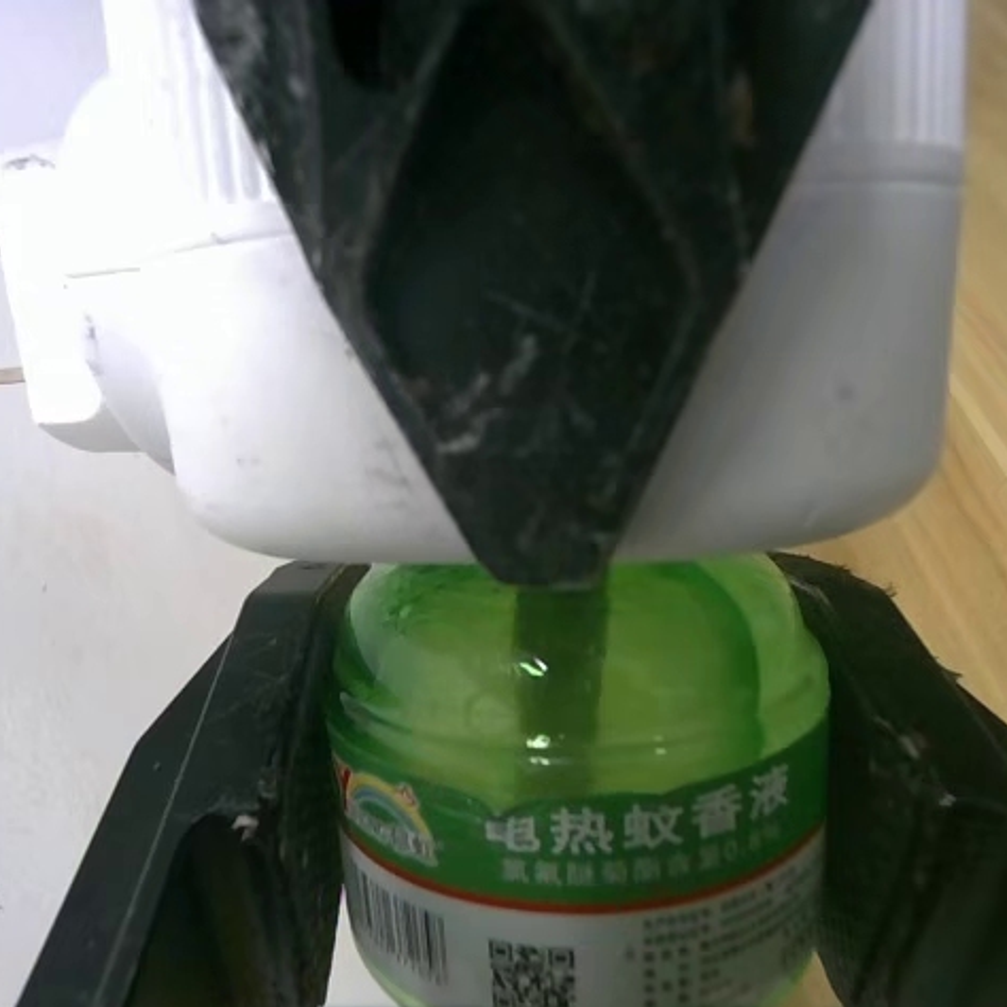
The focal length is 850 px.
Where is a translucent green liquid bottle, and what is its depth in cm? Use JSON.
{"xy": [581, 774], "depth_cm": 5.7}
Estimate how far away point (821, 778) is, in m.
0.065
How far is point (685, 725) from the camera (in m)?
0.059
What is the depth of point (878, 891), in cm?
6.2
